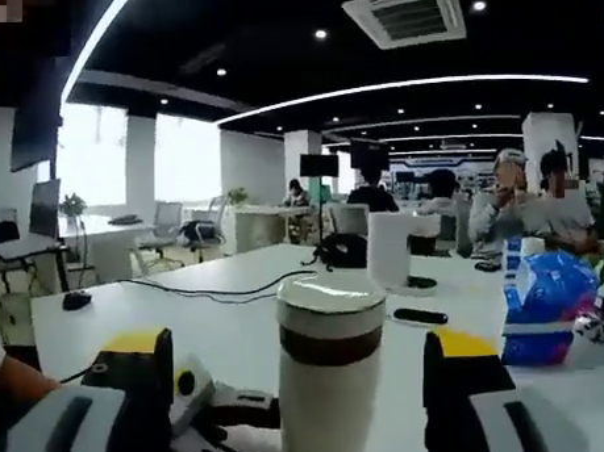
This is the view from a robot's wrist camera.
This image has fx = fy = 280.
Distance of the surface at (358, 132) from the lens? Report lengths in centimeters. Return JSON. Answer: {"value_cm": 608.7}
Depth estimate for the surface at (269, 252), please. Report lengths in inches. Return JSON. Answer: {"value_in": 50.0}
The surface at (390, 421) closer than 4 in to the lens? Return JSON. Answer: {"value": false}
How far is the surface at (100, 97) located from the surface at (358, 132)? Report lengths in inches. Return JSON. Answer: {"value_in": 215.9}
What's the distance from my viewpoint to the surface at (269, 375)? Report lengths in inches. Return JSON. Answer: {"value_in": 14.9}
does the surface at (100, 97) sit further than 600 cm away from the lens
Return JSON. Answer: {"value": false}
